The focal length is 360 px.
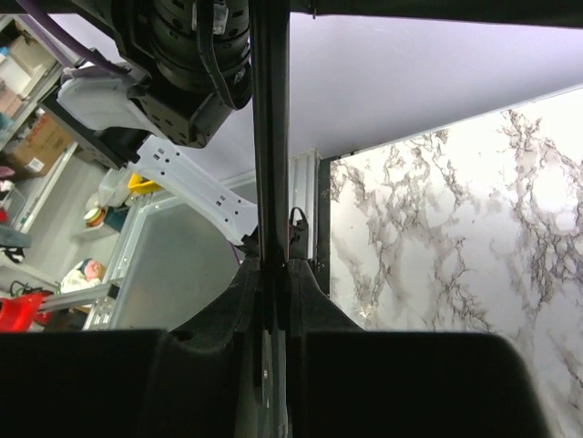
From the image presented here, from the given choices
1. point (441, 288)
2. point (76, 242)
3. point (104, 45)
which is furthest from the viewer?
point (76, 242)

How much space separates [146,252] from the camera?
89.1 centimetres

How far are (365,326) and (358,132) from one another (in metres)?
0.42

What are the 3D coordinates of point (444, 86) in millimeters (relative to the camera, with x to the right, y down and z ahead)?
(282, -251, 662)

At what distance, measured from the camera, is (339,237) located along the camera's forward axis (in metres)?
0.65

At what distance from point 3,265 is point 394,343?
86.93 inches

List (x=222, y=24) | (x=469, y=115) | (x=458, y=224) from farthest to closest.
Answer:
(x=469, y=115) > (x=458, y=224) > (x=222, y=24)

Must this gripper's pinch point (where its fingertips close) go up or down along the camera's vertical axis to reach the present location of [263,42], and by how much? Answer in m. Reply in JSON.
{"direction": "up", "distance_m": 0.061}

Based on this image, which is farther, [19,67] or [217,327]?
[19,67]

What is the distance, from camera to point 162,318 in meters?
0.74

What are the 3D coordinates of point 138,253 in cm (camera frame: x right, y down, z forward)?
(-39.3, 8.2, 90.3)

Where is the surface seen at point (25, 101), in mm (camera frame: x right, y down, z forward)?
(-1490, -661, 1964)

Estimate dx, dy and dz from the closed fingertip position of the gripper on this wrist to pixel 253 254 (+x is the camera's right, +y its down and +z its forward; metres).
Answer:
(-0.057, 0.032, 0.410)

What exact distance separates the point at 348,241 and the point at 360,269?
0.06 m

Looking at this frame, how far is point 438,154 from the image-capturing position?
65.5cm

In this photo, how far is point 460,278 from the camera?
1.689ft

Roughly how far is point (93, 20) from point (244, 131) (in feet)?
1.81

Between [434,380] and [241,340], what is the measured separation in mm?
45

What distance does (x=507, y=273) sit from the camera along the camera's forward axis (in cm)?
48.9

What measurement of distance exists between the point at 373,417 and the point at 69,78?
1.503ft

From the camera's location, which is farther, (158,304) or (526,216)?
(158,304)

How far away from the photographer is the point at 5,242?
1.69 meters

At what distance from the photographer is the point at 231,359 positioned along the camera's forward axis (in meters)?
0.05

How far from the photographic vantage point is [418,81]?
658mm

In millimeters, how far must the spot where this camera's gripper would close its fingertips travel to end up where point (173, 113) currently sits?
165

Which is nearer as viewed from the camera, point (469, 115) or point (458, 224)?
point (458, 224)

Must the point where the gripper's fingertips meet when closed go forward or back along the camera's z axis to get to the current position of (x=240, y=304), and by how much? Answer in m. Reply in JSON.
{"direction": "back", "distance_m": 0.056}
